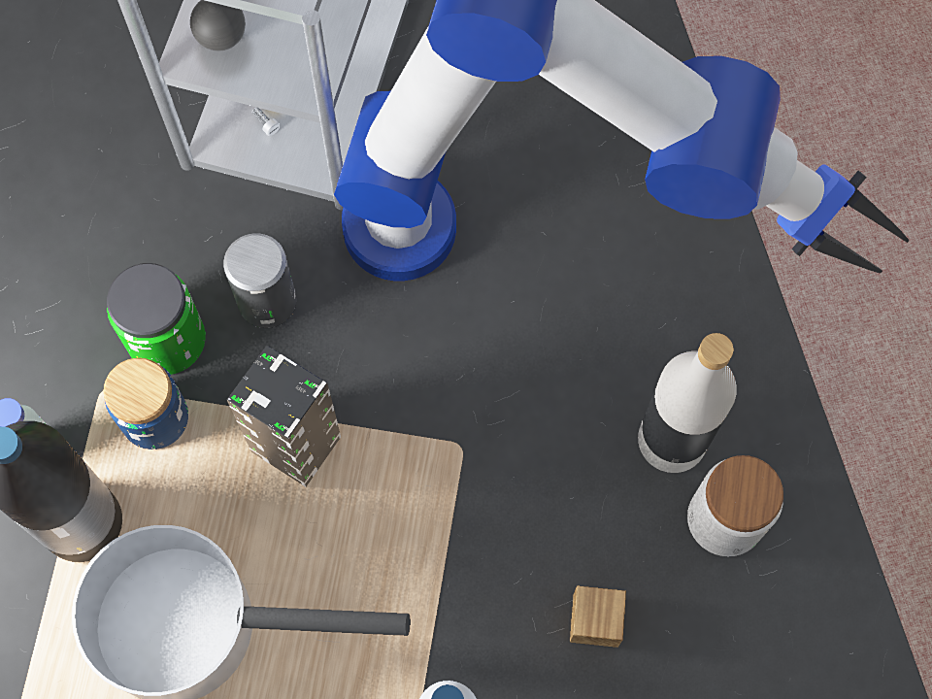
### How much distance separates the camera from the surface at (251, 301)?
I'd estimate 1.64 m.

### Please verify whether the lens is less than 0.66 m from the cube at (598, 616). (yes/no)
no

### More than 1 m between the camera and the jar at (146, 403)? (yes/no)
yes

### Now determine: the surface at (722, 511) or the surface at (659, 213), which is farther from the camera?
I'd go with the surface at (659, 213).

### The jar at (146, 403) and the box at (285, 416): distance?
Straight line: 0.18 m.

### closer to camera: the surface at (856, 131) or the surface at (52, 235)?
The surface at (52, 235) is nearer.

